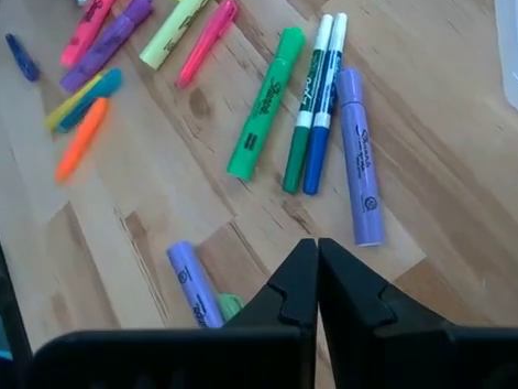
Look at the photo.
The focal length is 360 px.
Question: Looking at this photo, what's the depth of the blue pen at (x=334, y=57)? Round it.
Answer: 25 centimeters

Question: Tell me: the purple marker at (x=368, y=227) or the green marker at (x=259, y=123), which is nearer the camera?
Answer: The purple marker

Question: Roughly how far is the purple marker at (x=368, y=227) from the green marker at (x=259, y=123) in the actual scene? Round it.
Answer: 11 centimeters

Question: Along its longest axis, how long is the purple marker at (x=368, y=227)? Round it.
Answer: 12 centimeters

